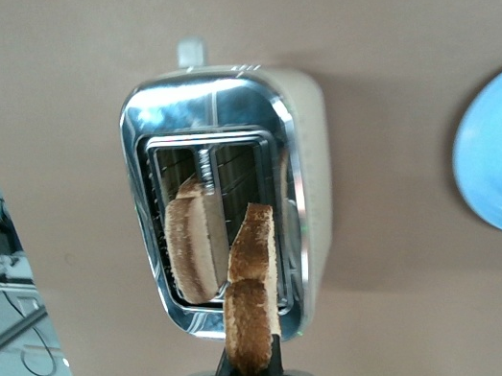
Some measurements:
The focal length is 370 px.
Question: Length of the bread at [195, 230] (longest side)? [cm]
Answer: 10.3 cm.

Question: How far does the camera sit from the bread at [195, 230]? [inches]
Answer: 11.4 in.

